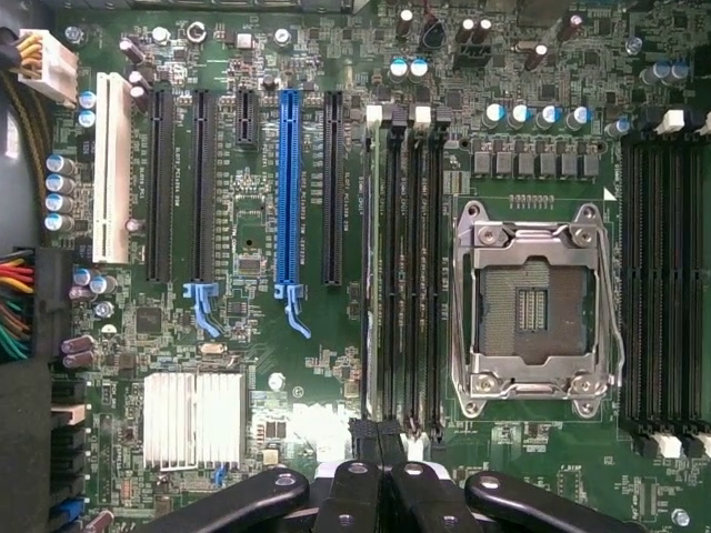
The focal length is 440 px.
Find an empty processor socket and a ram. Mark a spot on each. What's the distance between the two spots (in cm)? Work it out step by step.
Empty processor socket: pixel (536, 300), depth: about 21.0 cm
Ram: pixel (371, 267), depth: about 20.7 cm
Difference in the image plane: about 8.1 cm
Depth difference = 21.0 - 20.7 = 0.3 cm
Distance = sqrt(difference in the image plane^2 + depth difference^2) = sqrt(8.1^2 + 0.3^2) = 8.1 cm
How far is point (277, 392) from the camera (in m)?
0.21
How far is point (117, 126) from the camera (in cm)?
19.7
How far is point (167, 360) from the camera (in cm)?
21.0
